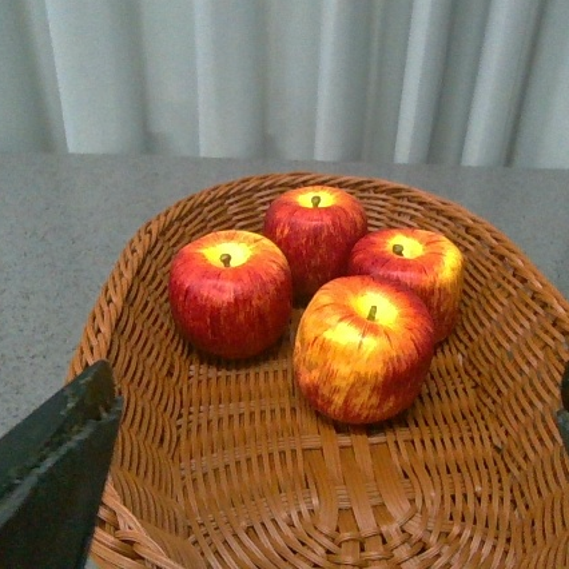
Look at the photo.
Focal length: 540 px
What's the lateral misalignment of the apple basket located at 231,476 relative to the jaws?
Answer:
It comes to 0.031 metres to the left.
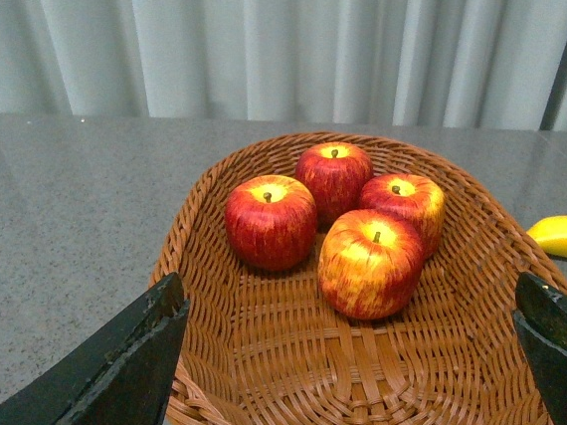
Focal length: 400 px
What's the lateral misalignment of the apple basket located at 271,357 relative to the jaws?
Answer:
It comes to 0.031 metres to the left.
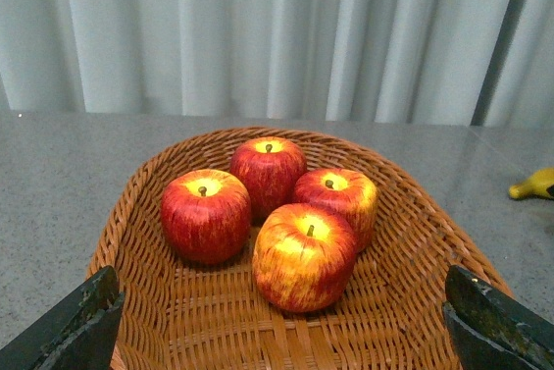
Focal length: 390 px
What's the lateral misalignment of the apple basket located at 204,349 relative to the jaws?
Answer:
It comes to 0.031 metres to the left.
